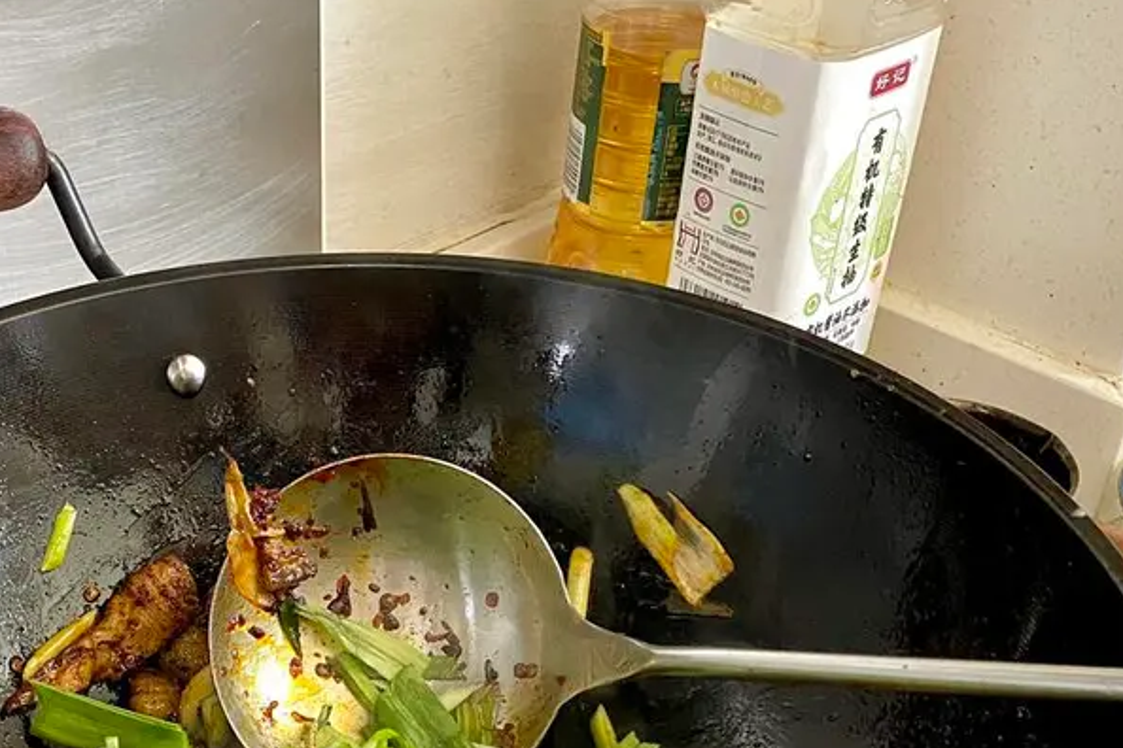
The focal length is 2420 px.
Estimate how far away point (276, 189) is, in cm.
75.5
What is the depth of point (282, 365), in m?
0.672
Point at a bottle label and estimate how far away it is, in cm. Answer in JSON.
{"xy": [796, 178], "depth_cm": 70.7}
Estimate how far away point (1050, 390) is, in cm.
77.7
